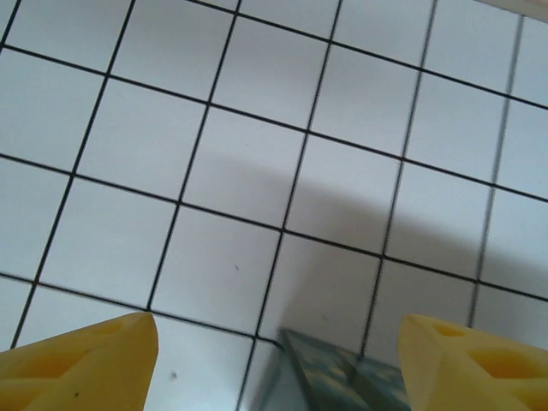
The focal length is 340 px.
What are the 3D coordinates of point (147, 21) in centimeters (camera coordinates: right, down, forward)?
(-12.3, -18.3, 33.1)

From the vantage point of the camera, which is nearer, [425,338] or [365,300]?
[425,338]

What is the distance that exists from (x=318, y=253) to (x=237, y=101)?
165 millimetres

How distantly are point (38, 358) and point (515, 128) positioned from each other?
43.3cm

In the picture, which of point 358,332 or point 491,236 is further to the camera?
point 491,236

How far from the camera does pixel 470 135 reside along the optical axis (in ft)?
1.143

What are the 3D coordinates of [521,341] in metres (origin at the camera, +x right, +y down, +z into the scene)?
(0.244, 0.131, 0.328)

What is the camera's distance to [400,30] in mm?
355

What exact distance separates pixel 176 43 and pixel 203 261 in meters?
0.214

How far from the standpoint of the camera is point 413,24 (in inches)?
14.08

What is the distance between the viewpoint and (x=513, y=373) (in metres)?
0.068

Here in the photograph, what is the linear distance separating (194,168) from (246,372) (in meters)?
0.191

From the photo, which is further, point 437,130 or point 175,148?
point 437,130

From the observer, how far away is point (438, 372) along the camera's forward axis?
0.072m

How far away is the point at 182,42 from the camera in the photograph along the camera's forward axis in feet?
1.088

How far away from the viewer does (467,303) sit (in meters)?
0.328

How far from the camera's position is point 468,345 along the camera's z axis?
0.234 ft

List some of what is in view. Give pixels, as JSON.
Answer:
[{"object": "painted lid", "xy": [342, 380]}]
